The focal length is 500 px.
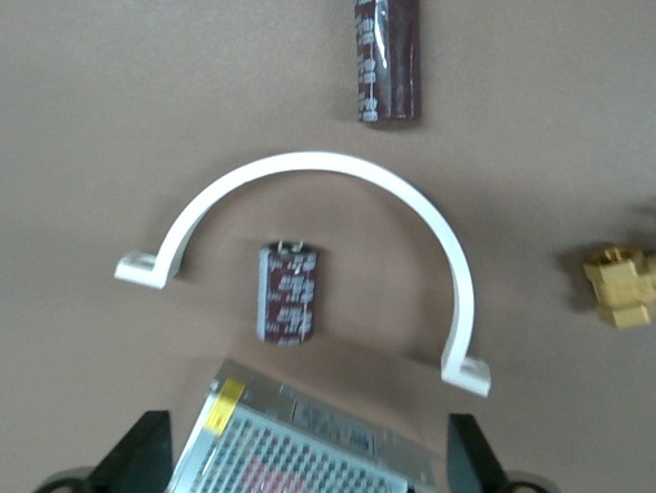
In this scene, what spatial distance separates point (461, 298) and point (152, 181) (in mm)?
168

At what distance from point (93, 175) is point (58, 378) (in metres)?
0.122

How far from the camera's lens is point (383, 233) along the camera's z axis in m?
0.261

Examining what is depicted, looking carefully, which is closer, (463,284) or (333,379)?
(463,284)

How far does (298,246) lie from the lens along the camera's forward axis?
0.847ft

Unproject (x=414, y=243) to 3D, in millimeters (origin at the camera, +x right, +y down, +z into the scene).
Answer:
(45, -1, 261)

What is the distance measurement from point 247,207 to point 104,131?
0.082 meters

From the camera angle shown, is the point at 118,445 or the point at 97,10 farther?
the point at 97,10

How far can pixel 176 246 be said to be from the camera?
245 millimetres

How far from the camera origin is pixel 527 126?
244 mm

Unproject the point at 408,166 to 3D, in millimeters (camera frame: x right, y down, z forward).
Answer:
(40, -40, 252)

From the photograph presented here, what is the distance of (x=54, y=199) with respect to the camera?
26.7cm

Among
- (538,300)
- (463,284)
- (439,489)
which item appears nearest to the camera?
(463,284)

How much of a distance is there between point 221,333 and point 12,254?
0.399 feet

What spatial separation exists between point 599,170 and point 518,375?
11.7 cm

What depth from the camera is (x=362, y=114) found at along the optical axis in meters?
0.228

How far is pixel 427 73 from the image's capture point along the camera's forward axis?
0.793 feet

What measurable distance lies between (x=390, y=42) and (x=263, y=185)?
0.307 ft

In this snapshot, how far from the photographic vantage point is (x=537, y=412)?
0.912 feet

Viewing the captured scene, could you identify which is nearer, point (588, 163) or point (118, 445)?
point (118, 445)

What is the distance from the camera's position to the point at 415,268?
0.264 meters

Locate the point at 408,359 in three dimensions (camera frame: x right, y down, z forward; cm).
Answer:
(4.5, 6.2, 27.6)

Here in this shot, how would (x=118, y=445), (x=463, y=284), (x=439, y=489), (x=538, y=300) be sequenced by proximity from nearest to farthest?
1. (x=118, y=445)
2. (x=463, y=284)
3. (x=538, y=300)
4. (x=439, y=489)
